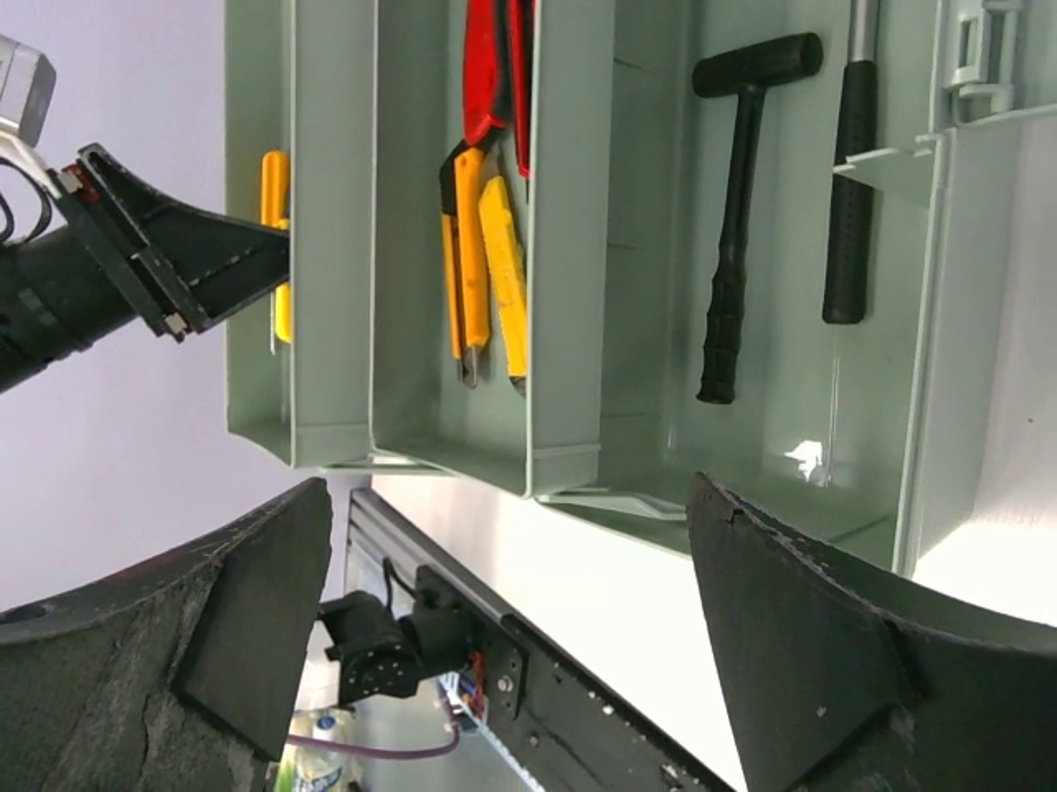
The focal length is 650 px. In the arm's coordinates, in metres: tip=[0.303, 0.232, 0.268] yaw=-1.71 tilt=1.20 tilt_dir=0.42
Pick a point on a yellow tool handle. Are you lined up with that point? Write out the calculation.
Yellow tool handle: at (497, 218)
Going straight down, the gripper lands at: (946, 458)
Error right in the picture: about -0.168 m
Error up in the picture: about 0.127 m
Picture right, in the arm's axes = (cos(yaw), sin(yaw)) = (cos(-1.71), sin(-1.71)) = (-0.139, -0.990)
Picture up, in the arm's axes = (-sin(yaw), cos(yaw)) = (0.990, -0.139)
Move = error right * picture right + error up * picture up = -0.168 * (-0.139, -0.990) + 0.127 * (0.990, -0.139) = (0.149, 0.149) m
Goal = tip + move = (0.303, 0.232) + (0.149, 0.149) = (0.452, 0.381) m
Distance to move = sqrt(0.149^2 + 0.149^2) = 0.211 m
Lined up (within 0.02 m)? 0.211 >= 0.02, so no
